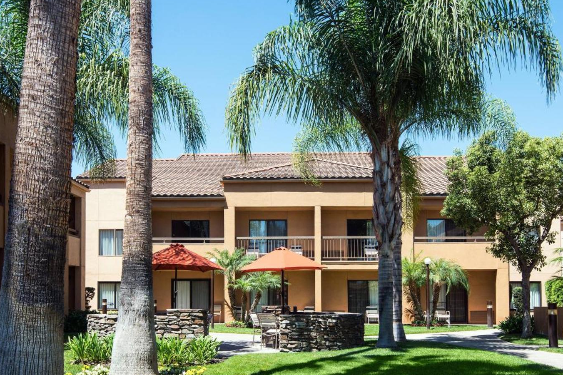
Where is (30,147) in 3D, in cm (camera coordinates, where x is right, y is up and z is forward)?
(-220, 35, 617)

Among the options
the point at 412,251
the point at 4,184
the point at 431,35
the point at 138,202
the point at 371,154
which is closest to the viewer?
the point at 138,202

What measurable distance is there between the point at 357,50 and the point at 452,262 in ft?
63.3

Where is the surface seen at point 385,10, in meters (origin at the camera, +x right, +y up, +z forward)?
(2.28, 3.87, 15.34)

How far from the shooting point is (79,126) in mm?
20339

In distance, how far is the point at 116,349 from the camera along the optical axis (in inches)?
443

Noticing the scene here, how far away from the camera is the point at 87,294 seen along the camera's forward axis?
110ft

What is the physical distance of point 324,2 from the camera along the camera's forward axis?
15.6 metres

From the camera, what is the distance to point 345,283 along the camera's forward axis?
114ft

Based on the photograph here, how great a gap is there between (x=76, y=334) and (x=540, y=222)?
558 inches

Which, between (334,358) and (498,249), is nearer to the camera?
(334,358)

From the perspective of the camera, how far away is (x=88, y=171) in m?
23.2

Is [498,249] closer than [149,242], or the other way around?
[149,242]

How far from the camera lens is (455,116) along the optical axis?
1815 cm

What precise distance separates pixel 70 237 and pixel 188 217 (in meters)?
8.93

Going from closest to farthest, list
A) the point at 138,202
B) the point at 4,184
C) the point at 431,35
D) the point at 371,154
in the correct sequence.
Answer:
the point at 138,202 < the point at 431,35 < the point at 371,154 < the point at 4,184

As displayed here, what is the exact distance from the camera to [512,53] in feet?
47.2

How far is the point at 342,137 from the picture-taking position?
21.1m

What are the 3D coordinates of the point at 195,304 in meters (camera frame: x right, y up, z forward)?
(-4.34, -5.92, 35.37)

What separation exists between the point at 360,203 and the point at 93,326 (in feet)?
60.2

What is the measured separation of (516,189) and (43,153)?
1634cm

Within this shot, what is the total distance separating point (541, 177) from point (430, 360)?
817 centimetres
